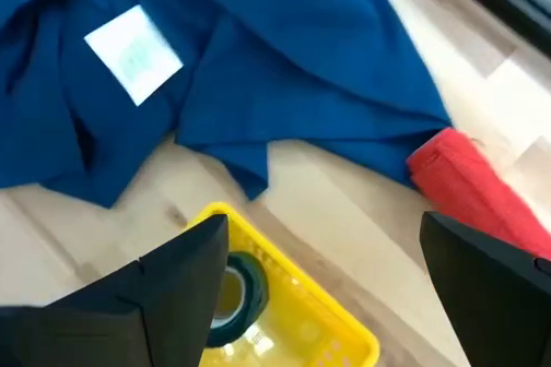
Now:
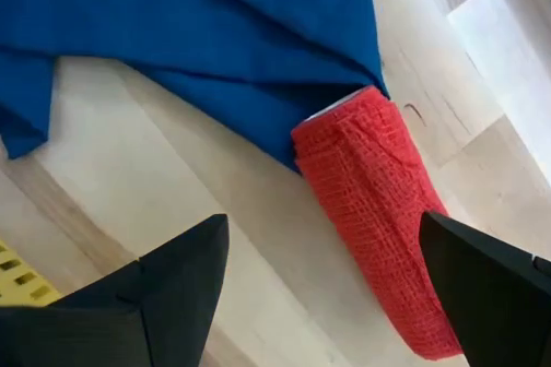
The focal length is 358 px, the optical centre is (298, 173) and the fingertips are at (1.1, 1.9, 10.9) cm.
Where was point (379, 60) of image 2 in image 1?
[448, 112]
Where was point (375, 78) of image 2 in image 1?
[448, 123]
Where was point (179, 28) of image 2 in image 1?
[330, 117]
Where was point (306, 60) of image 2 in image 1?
[404, 121]
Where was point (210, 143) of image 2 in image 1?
[356, 180]
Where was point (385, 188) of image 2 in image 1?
[472, 178]
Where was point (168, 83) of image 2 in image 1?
[329, 147]
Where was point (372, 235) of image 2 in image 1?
[471, 208]
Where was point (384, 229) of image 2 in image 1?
[478, 203]
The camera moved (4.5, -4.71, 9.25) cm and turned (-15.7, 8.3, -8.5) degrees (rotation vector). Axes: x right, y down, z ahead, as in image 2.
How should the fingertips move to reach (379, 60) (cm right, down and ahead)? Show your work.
In image 1: (448, 112)
Lens distortion: small
Corrected for the turn = (448, 112) rotated by (15.7, -8.3, 8.5) degrees = (414, 30)
Disparity in x = 414 - 379 = 35 px
Pixels from centre = 414 - 298 = 116 px
Depth = (focal length * move right - pixels from centre * move ahead) / disparity = (358 * 4.5 - 116 * 9.25) / 35 = (1611 - 1073) / 35 = 538 / 35 = 15.4 cm
Right of the camera = (x - centre x) * depth / focal length = (379 - 298) * 15.4 / 358 = 3.5 cm
Down from the camera = (y - centre y) * depth / focal length = (60 - 173) * 15.4 / 358 = -4.9 cm
Offset = (right, down, depth) - fingertips = (3.5, -4.9, 15.4) - (1.1, 1.9, 10.9) = (2.4, -6.8, 4.5) cm
Between the fingers? no
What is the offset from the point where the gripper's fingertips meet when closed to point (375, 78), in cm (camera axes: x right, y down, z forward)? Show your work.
In image 1: (448, 123)
Lens distortion: small
Corrected for the turn = (448, 123) rotated by (15.7, -8.3, 8.5) degrees = (411, 42)
Disparity in x = 411 - 375 = 36 px
Pixels from centre = 411 - 298 = 113 px
Depth = (focal length * move right - pixels from centre * move ahead) / disparity = (358 * 4.5 - 113 * 9.25) / 36 = (1611 - 1045.25) / 36 = 565.75 / 36 = 15.7 cm
Right of the camera = (x - centre x) * depth / focal length = (375 - 298) * 15.7 / 358 = 3.4 cm
Down from the camera = (y - centre y) * depth / focal length = (78 - 173) * 15.7 / 358 = -4.2 cm
Offset = (right, down, depth) - fingertips = (3.4, -4.2, 15.7) - (1.1, 1.9, 10.9) = (2.3, -6.1, 4.8) cm
Between the fingers? no
